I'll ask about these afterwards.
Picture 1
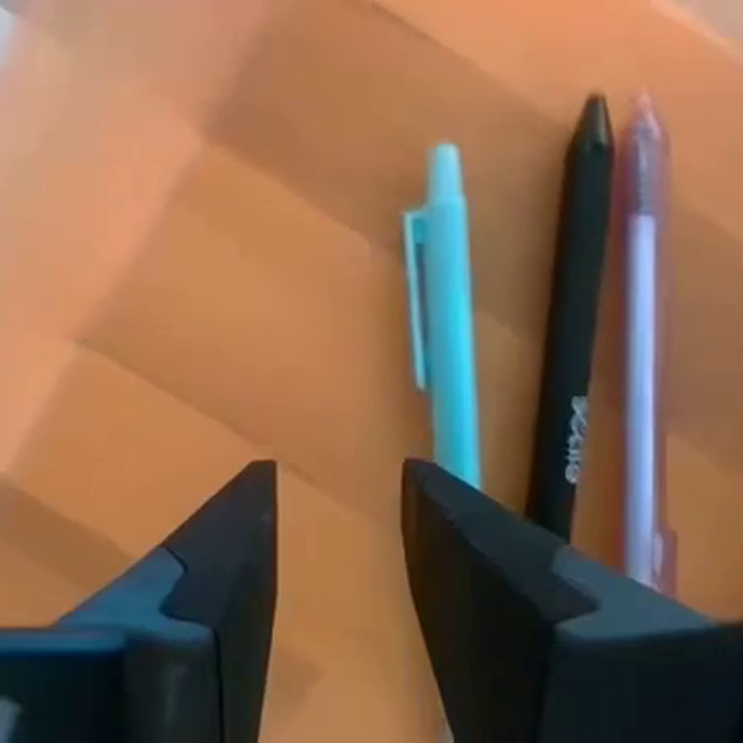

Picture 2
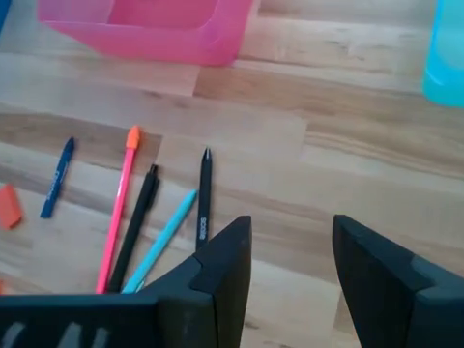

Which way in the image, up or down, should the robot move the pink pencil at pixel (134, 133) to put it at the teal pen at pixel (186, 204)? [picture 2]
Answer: Down
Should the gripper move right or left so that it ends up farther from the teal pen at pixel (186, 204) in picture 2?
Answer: Right
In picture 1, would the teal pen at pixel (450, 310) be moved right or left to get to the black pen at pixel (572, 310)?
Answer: Right
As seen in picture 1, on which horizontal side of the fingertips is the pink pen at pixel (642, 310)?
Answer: Right
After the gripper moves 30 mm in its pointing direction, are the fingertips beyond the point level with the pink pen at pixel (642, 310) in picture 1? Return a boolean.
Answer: False
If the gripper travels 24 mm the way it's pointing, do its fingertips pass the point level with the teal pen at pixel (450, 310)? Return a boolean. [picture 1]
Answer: False
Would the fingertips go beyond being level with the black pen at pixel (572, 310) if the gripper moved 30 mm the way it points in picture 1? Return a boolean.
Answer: False
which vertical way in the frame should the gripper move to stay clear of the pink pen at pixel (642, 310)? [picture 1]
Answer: Down
